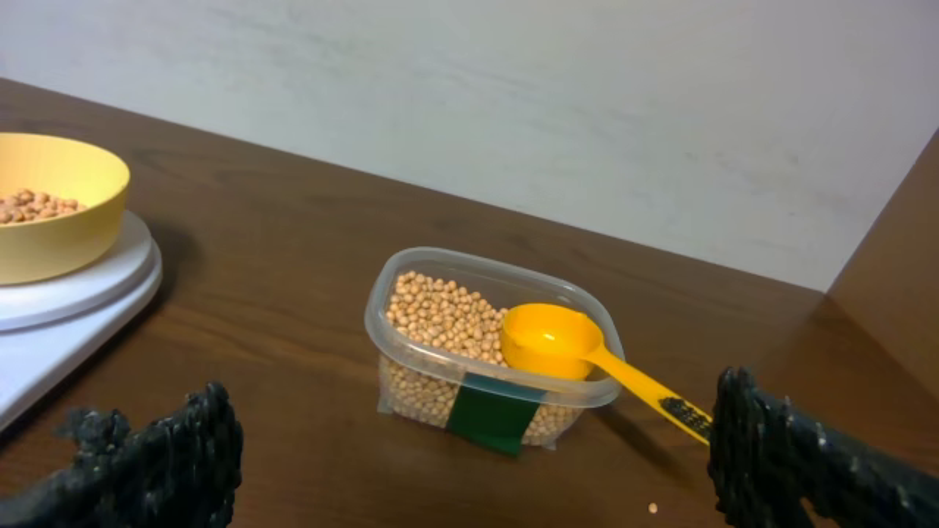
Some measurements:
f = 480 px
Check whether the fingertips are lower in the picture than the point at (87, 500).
Nope.
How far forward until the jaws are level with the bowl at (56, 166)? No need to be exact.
About 24 cm, forward only.
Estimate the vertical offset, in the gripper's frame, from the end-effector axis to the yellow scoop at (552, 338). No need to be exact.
For the arm to point straight at the yellow scoop at (552, 338), its up/down shift in the gripper's frame is 11 cm down.
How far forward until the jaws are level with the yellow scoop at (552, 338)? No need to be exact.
About 20 cm, forward only.
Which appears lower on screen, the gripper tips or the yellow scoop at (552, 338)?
The gripper tips are lower in the camera image.
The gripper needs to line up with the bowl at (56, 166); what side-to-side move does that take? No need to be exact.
Roughly 27 cm to the left for the bowl at (56, 166).
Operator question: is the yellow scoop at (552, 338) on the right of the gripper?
yep
